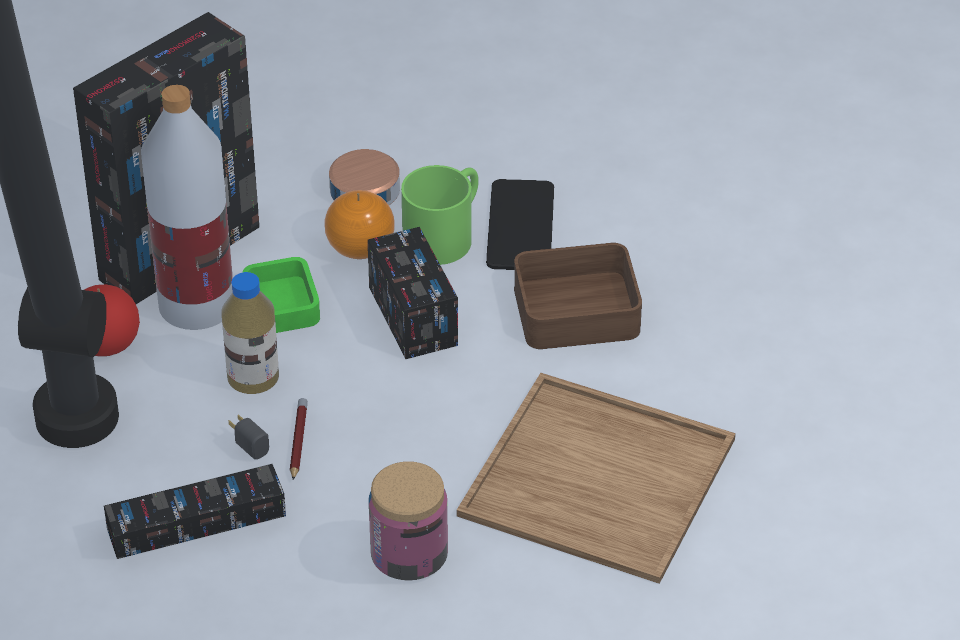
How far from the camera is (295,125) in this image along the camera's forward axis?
10.920 ft

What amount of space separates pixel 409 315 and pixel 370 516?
311 mm

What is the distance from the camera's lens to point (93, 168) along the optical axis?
117.54 inches

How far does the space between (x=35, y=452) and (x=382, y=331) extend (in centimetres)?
42.1

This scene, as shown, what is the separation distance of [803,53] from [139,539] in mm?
1153

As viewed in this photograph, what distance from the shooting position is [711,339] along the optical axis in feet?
10.005

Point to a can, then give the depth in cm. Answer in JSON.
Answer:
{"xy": [365, 174], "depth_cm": 320.6}

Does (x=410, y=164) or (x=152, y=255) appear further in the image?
(x=410, y=164)

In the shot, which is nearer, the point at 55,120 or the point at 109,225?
the point at 109,225

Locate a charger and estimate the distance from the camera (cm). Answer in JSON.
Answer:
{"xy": [250, 437], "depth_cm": 289.2}

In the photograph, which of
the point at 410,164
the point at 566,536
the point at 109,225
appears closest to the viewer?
the point at 566,536

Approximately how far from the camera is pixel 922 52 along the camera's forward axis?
11.271 feet

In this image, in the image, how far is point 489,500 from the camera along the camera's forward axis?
112.78 inches

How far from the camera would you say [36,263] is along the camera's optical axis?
2.731 m

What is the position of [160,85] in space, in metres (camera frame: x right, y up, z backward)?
(-0.351, 0.257, -2.929)

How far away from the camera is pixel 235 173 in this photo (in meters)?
3.103

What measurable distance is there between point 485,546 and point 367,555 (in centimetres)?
12.5

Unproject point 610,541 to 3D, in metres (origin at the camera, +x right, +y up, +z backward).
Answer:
(0.138, -0.234, -2.822)

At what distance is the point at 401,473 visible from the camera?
2753mm
